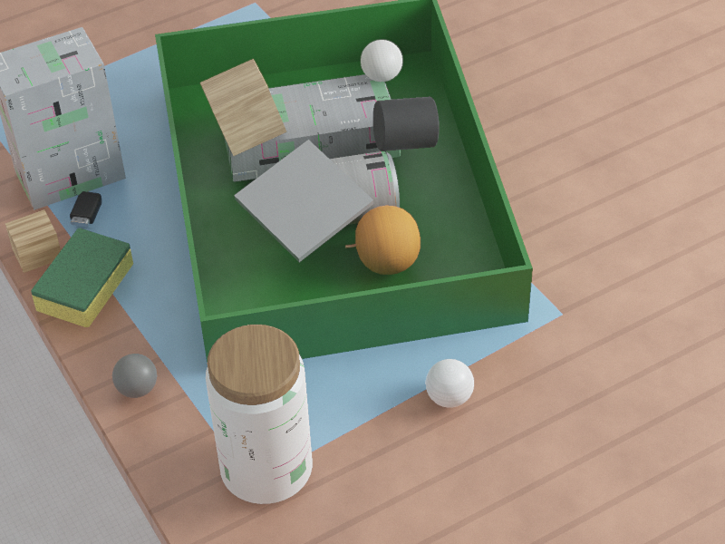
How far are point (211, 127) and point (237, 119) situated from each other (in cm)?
13.0

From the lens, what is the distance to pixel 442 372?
4.475 feet

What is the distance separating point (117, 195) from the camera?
1.578 m

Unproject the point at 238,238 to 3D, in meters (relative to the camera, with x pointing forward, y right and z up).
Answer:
(1.529, -0.121, 0.032)

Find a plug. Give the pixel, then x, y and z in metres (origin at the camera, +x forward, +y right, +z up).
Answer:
(85,208), at (1.550, -0.275, 0.063)

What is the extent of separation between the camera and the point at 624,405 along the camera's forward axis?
138.7 cm

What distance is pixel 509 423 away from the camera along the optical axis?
4.517ft

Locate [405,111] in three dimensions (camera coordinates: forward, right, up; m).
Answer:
(1.499, 0.041, 0.154)

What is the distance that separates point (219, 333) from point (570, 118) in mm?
481

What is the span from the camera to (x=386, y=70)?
5.205 ft

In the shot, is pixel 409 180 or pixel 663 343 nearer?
pixel 663 343

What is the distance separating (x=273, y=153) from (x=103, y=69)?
0.187 metres

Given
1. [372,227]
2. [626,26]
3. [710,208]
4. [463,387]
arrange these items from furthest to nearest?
[626,26] > [710,208] > [372,227] > [463,387]

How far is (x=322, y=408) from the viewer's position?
139.3cm

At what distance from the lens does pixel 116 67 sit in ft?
5.609

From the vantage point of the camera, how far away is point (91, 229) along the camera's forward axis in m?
1.546

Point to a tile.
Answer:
(304,200)

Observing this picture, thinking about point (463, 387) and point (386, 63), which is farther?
point (386, 63)

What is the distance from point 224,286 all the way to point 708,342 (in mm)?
456
